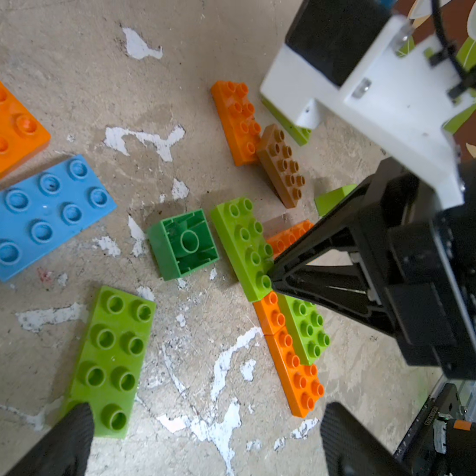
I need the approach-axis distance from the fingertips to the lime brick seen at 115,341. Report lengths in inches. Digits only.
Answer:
2
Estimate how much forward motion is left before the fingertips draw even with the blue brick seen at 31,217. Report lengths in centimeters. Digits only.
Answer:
6
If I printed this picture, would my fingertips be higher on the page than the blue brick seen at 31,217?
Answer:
no
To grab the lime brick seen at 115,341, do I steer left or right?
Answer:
left
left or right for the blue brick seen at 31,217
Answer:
left
